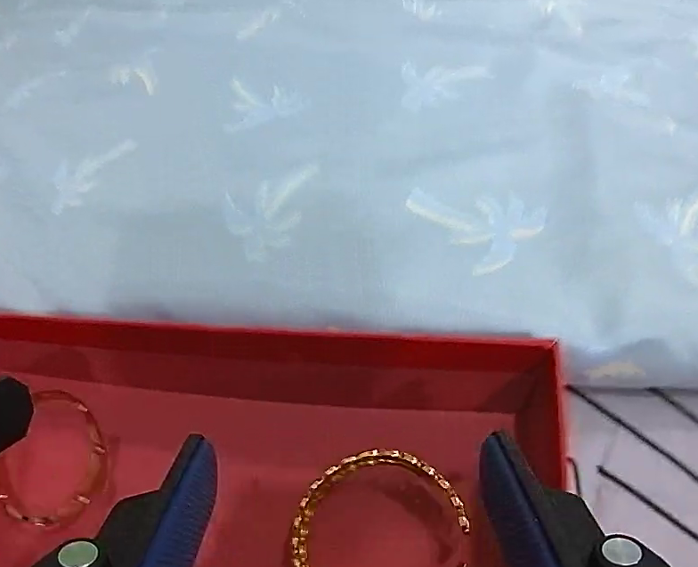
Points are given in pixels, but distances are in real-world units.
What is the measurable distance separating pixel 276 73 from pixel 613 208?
0.577ft

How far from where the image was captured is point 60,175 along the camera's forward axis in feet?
0.804

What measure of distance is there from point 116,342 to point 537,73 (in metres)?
0.221

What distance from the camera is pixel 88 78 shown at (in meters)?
0.299

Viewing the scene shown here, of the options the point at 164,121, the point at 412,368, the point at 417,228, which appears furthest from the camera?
the point at 164,121

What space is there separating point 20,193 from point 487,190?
222 mm

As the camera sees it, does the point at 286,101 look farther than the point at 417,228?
Yes

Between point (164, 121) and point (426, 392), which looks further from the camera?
point (164, 121)

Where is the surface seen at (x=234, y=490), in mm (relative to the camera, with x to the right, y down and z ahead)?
(-40, 72, 180)

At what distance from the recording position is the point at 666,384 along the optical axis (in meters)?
0.166

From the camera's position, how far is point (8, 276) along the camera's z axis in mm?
210

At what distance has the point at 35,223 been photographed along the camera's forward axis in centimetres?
22.7

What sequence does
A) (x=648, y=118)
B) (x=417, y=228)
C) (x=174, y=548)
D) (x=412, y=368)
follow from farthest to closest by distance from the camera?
(x=648, y=118) > (x=417, y=228) > (x=412, y=368) > (x=174, y=548)

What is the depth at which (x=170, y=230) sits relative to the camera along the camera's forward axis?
0.214 meters

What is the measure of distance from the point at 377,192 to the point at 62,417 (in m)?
0.159

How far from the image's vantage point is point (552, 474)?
13.2 centimetres

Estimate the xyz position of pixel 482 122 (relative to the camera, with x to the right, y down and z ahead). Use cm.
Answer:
(5.7, -7.0, 22.7)

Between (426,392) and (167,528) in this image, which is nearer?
(167,528)

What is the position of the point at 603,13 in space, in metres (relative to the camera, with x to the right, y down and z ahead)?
(0.152, -0.164, 0.278)

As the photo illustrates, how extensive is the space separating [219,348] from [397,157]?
10.6cm

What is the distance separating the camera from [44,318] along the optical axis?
175mm

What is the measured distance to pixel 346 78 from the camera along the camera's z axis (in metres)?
0.256

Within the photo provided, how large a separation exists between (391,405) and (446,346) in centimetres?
4.2
